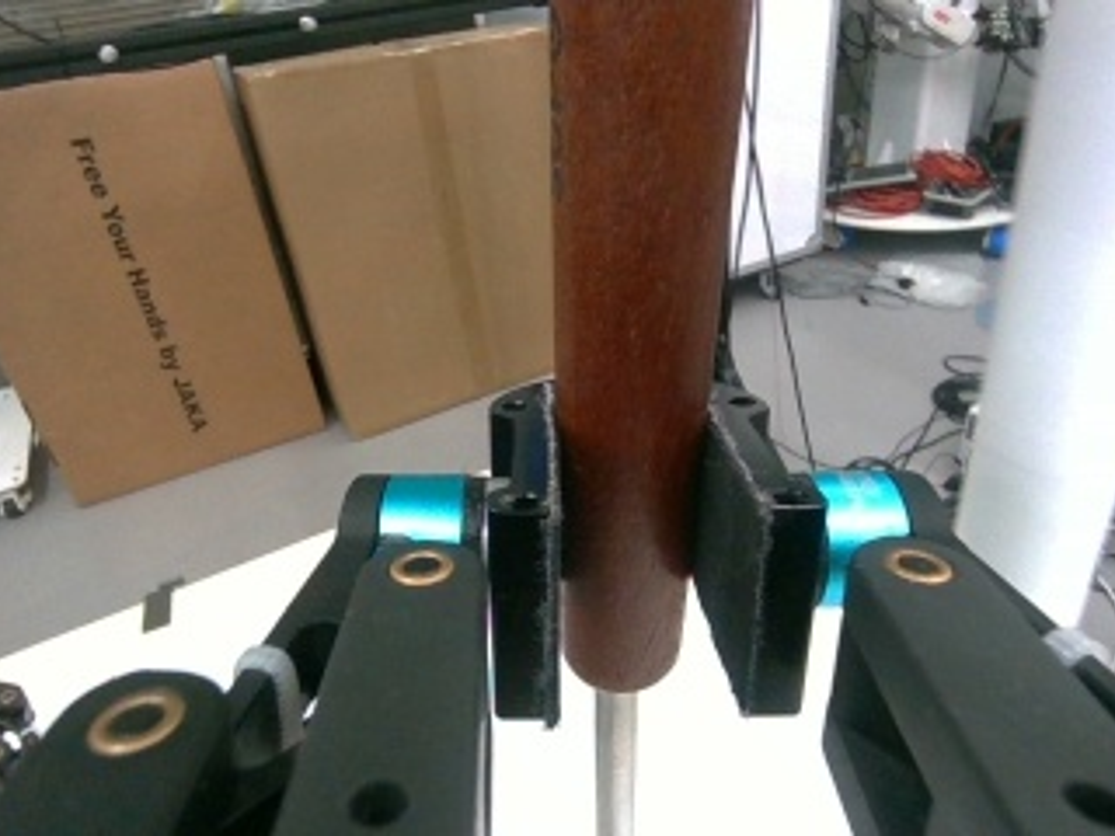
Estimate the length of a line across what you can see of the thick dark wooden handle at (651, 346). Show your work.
Real size ≈ 1.8 cm
Edges: (555, 346), (712, 346)
Apparent size = 712 - 555 = 157 px
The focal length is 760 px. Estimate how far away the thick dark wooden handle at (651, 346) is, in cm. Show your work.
Distance from the camera = focal length × real size / apparent size = 760 × 1.8 / 157 = 8.7 cm
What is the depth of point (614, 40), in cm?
7.2
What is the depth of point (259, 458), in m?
1.951
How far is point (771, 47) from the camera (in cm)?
206.9
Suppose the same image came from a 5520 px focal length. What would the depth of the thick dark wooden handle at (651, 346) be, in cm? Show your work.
Distance from the camera = focal length × real size / apparent size = 5520 × 1.8 / 157 = 63.3 cm
